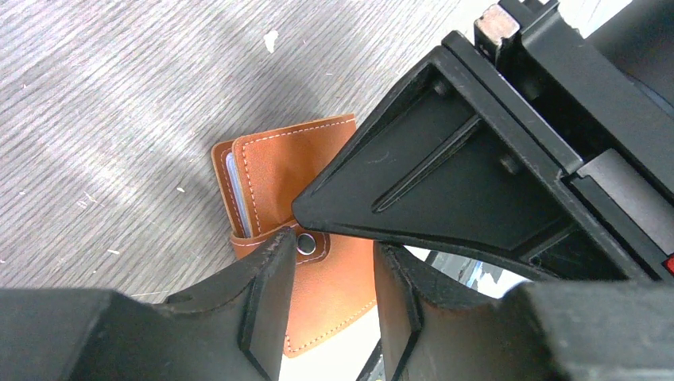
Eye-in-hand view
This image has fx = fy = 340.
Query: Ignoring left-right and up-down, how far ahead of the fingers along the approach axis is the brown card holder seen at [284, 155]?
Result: 2.3cm
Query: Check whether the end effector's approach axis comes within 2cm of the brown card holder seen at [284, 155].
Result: no
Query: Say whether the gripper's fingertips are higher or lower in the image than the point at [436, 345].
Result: higher
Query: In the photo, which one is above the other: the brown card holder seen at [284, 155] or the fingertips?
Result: the brown card holder seen at [284, 155]
